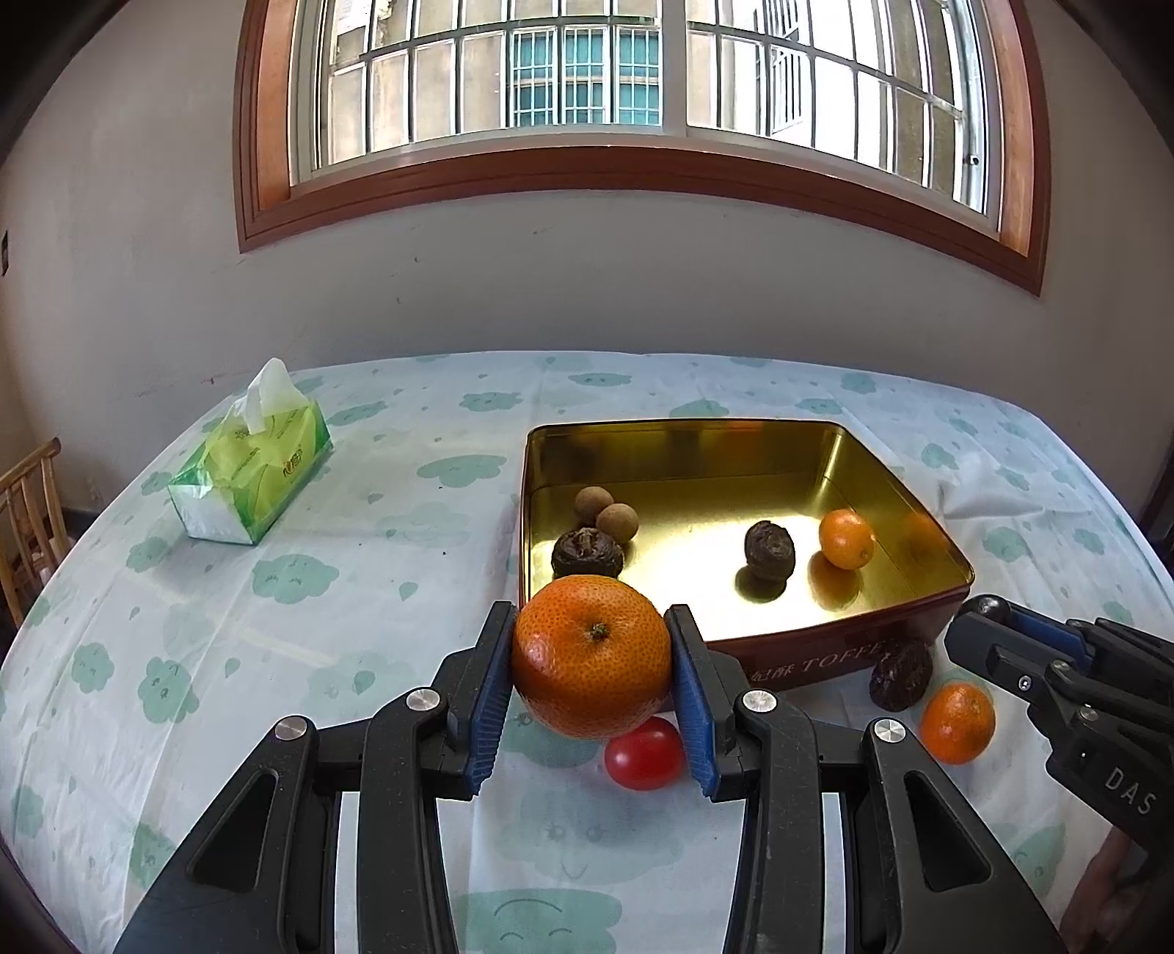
Sliding the gold tin @ (698, 481) over to the orange @ (593, 660) would move it in the image in this vertical direction: down.
the gold tin @ (698, 481) is the destination; in depth from the camera, the orange @ (593, 660) goes farther
